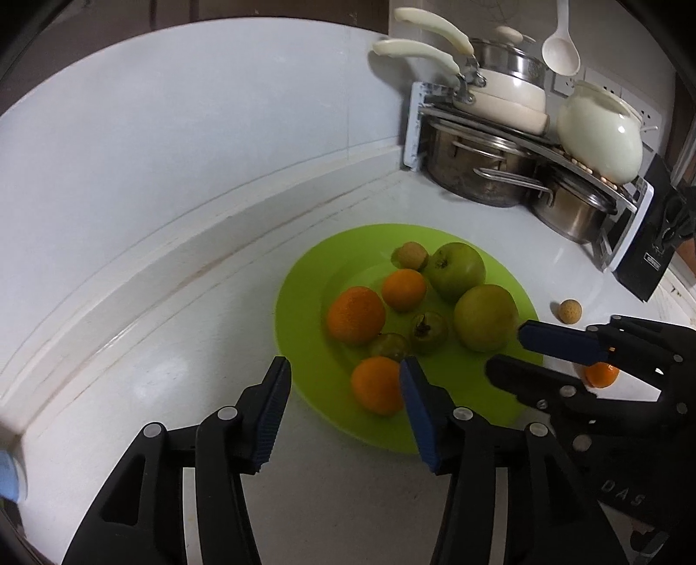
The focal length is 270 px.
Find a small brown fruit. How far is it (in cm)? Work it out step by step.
Location: (412, 254)
Edge pixels: (401, 245), (423, 267)
Size in pixels = sqrt((423 - 401)^2 + (267 - 245)^2) = 31 px
Real size: about 2.8 cm
Depth = focal length * real size / size in pixels = 270 * 2.8 / 31 = 24.4 cm
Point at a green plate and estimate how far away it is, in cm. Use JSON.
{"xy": [353, 257], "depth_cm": 24.9}
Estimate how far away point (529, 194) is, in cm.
37.6
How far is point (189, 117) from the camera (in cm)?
16.6
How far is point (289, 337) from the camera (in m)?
0.18
